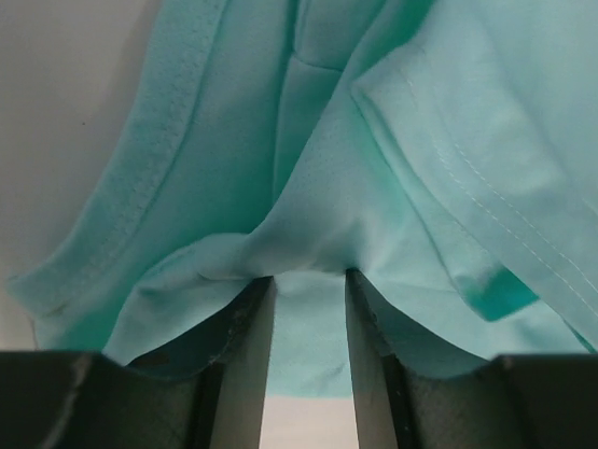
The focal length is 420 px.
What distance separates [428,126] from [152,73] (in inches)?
3.24

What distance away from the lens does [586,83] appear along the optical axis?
0.15 m

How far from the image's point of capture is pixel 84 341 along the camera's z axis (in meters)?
0.14

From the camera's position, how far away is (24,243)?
0.12m

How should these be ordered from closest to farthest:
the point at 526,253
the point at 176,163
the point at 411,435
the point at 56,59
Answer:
the point at 411,435 → the point at 56,59 → the point at 176,163 → the point at 526,253

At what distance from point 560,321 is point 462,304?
0.195 ft

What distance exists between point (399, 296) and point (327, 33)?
104 millimetres

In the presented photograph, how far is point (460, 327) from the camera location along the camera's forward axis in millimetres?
185

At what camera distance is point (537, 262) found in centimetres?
16.9

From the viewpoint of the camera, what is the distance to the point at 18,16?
9.0 cm

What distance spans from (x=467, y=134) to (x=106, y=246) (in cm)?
12.0

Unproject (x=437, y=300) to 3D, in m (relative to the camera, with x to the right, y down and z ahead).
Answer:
(0.058, 0.032, 0.176)

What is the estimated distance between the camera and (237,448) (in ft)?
0.29

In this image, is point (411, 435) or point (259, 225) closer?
point (411, 435)

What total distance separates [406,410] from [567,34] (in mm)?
138

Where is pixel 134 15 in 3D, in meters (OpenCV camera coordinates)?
(-0.037, -0.047, 0.096)

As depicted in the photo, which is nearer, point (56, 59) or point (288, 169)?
point (56, 59)

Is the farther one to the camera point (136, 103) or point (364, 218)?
point (364, 218)

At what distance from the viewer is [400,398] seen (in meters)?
0.07

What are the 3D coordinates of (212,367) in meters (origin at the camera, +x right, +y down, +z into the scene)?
(-0.015, 0.024, 0.070)

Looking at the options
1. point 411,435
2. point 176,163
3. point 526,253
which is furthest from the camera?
point 526,253

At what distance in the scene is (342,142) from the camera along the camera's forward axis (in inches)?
5.07

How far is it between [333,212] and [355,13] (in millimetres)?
58
